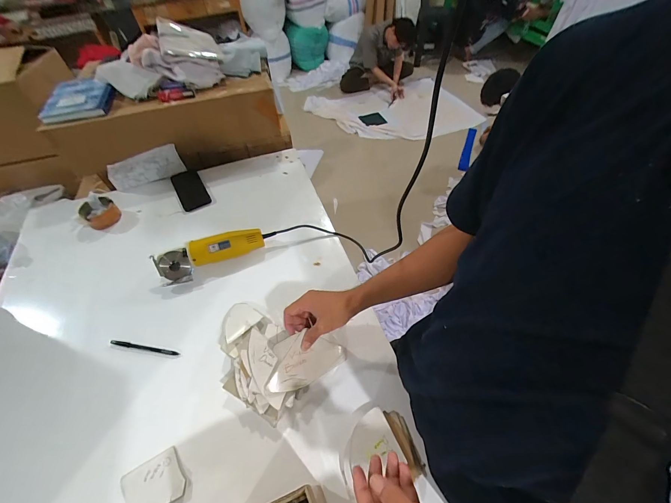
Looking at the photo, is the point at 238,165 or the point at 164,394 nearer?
the point at 164,394

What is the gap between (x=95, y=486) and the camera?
0.49 meters

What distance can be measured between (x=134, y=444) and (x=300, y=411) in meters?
0.30

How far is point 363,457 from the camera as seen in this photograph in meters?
0.46

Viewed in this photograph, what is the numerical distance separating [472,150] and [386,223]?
767mm

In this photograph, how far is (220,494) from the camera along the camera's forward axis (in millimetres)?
463

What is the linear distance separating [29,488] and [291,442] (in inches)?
16.37

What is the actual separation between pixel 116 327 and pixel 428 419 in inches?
25.93

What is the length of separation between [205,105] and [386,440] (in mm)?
954

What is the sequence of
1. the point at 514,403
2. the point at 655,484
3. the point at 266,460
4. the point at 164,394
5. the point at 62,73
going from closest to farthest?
the point at 655,484 < the point at 514,403 < the point at 266,460 < the point at 164,394 < the point at 62,73

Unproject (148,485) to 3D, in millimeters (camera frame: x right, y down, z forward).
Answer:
(-287, 359, 461)

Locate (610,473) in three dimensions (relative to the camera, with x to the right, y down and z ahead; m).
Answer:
(0.178, 0.144, 0.195)

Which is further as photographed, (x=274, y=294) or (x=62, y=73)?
(x=62, y=73)

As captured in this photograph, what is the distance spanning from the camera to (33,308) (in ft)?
2.30

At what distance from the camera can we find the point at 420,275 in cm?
49.3

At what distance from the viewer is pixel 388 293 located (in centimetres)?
50.4

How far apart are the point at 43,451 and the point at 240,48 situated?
1139 millimetres

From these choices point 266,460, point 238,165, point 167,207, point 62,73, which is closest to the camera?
point 266,460

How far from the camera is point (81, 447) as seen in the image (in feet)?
1.69

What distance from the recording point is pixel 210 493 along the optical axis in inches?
18.21

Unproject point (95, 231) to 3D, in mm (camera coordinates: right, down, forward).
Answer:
(-639, -54, 798)

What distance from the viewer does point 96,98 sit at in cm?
86.2

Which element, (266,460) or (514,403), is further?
(266,460)
